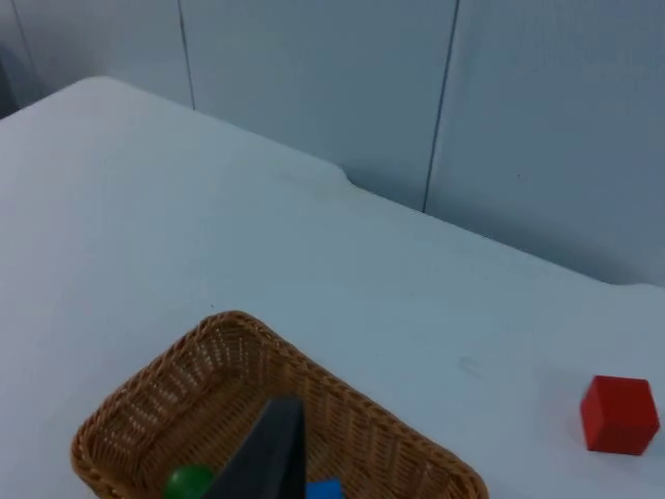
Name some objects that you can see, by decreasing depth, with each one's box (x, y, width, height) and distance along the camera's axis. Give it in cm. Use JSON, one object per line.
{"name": "brown wicker basket", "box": [72, 312, 416, 187], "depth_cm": 57.9}
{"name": "red cube", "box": [581, 376, 79, 79], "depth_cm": 54.8}

